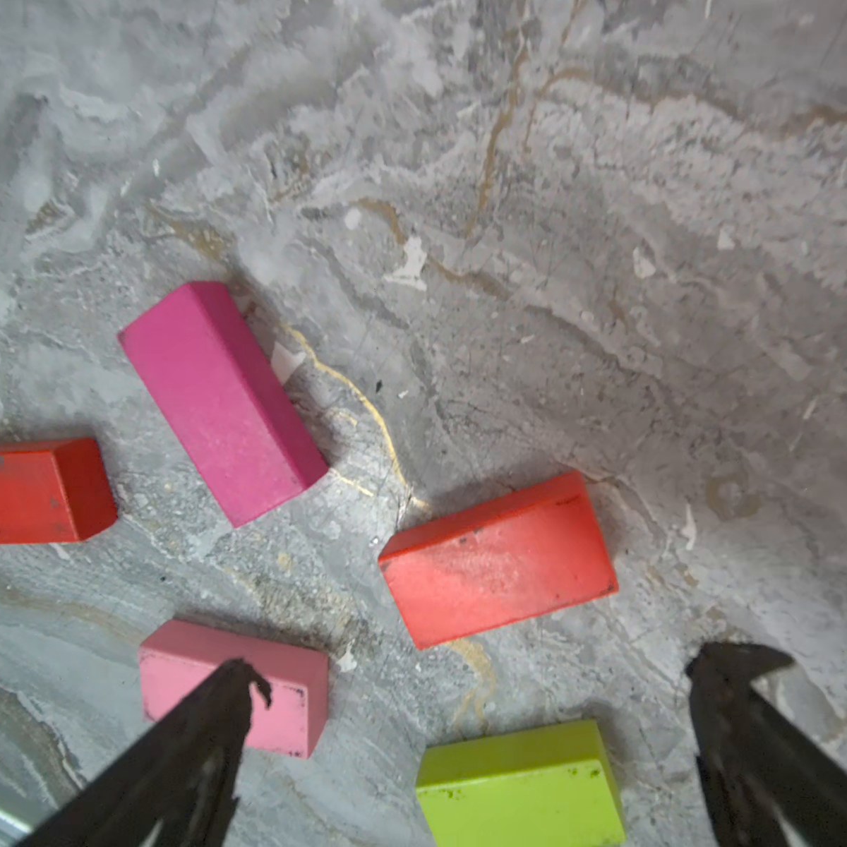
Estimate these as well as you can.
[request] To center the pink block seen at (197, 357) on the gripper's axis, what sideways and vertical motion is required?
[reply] It's 7.4 cm left and 4.5 cm up.
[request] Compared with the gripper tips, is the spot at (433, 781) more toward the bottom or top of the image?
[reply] The spot at (433, 781) is closer to the bottom edge than the gripper tips.
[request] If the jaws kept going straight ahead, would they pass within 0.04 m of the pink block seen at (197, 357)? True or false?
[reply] false
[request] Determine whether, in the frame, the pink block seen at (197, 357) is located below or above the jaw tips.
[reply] In the frame, the pink block seen at (197, 357) is above the jaw tips.
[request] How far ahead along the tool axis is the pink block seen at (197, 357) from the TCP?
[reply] Still 5.5 cm.
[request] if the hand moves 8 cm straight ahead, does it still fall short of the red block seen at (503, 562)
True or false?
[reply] false
